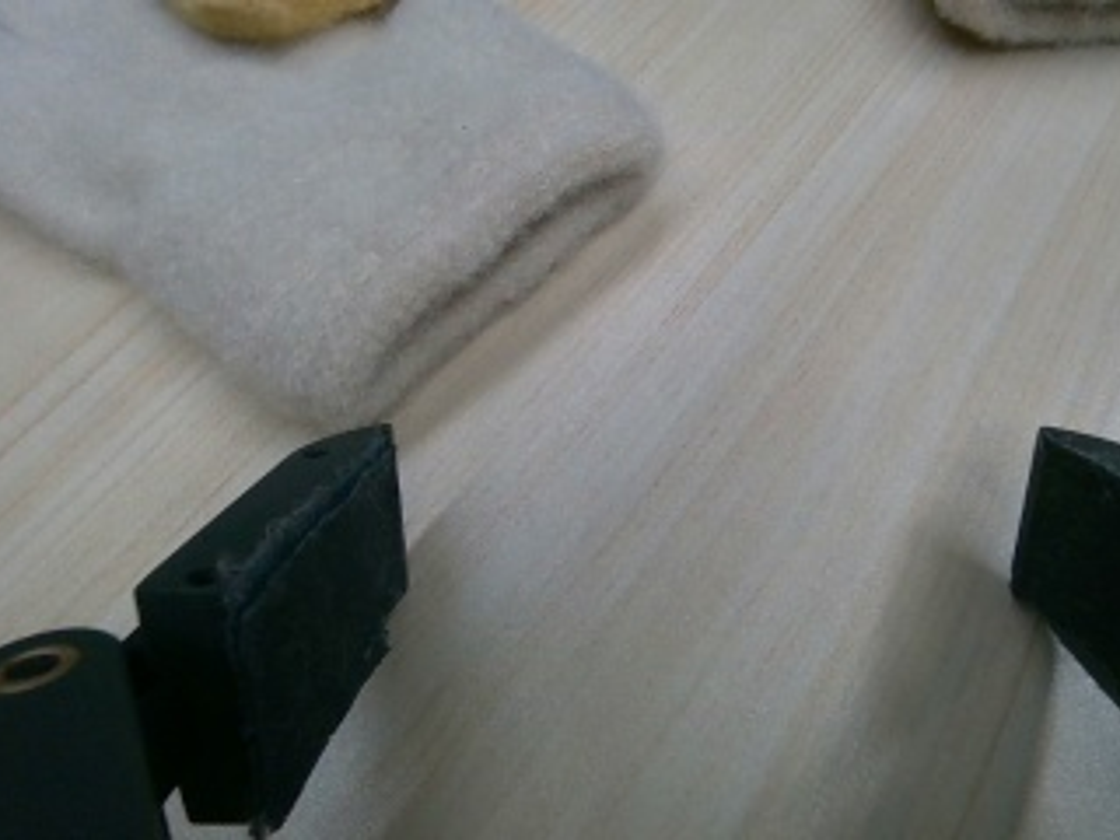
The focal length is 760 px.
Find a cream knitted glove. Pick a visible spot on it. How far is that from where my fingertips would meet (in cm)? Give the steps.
Where the fingertips would meet: at (709, 470), depth ≈ 11.4 cm
Cream knitted glove: at (337, 190), depth ≈ 11.3 cm
Ahead = object depth − fingertip depth = 11.3 − 11.4 = -0.1 cm
Right of the fingertips ≈ -5.6 cm
Down from the fingertips ≈ -4.2 cm
Straight-line distance = √(ahead² + right² + down²) = √((-0.1)² + (-5.6)² + (-4.2)²) = 7.0 cm
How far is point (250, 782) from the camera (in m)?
0.061
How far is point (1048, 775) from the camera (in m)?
0.092
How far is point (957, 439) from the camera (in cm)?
11.3
